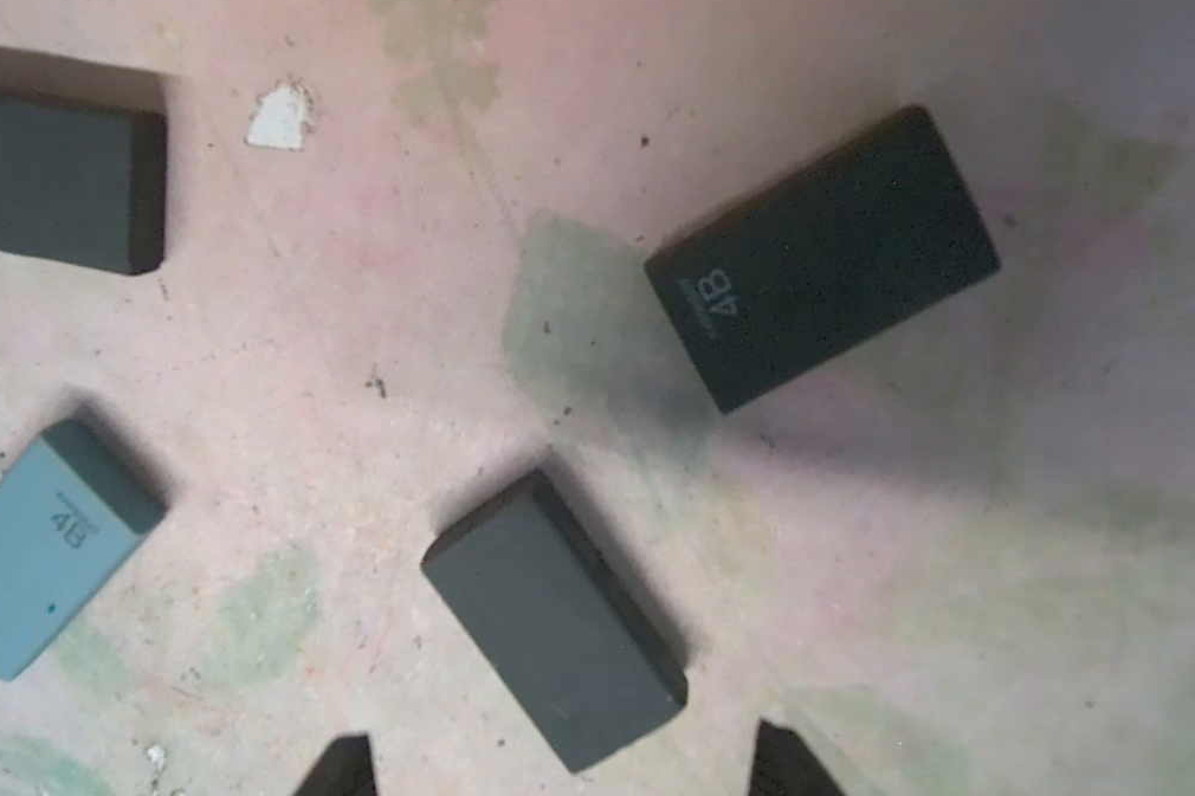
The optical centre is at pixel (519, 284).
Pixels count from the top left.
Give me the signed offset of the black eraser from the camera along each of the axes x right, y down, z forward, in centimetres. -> (0.2, 5.1, 13.4)
